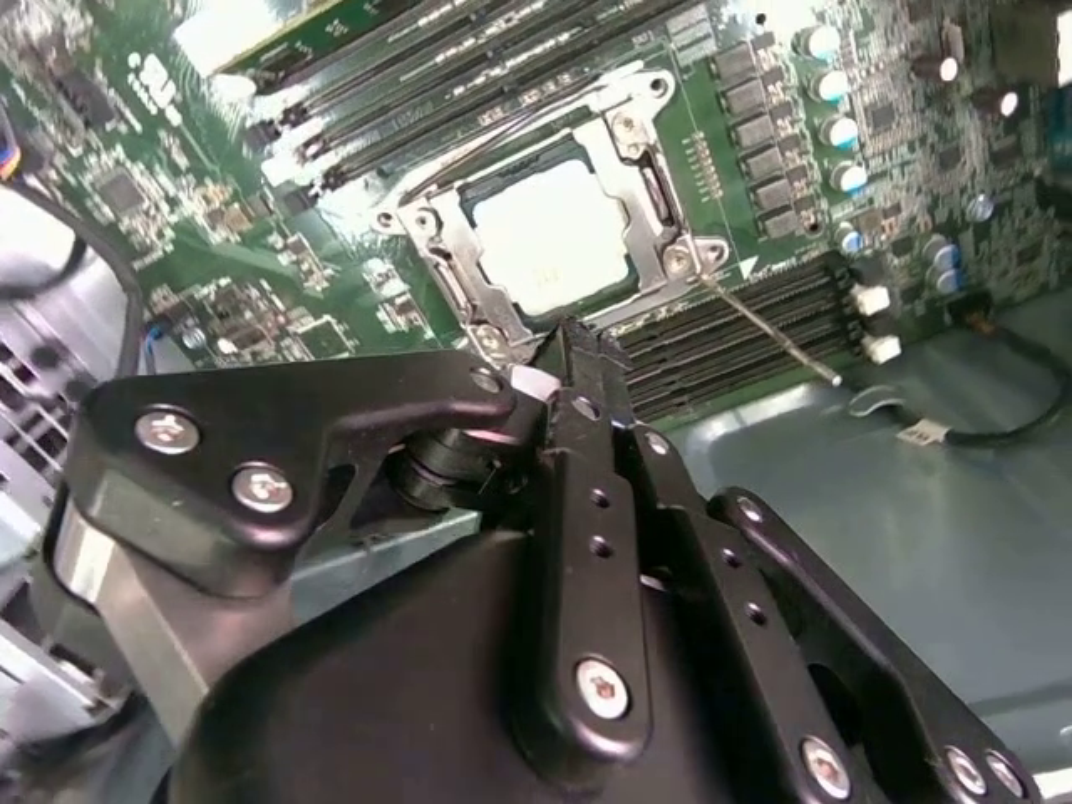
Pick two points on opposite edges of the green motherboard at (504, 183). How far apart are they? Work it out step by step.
Real size ≈ 31.7 cm
Edges: (41, 183), (1032, 183)
Size in pixels = 1032 − 41 = 991 px
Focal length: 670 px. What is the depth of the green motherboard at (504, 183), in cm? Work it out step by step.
Depth = focal length × real size / size in pixels = 670 × 31.7 / 991 = 21.4 cm
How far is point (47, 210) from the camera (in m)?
0.21
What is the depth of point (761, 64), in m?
0.19
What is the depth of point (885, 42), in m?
0.19
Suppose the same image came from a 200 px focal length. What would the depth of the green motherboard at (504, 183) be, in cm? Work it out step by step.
Depth = focal length × real size / size in pixels = 200 × 31.7 / 991 = 6.4 cm
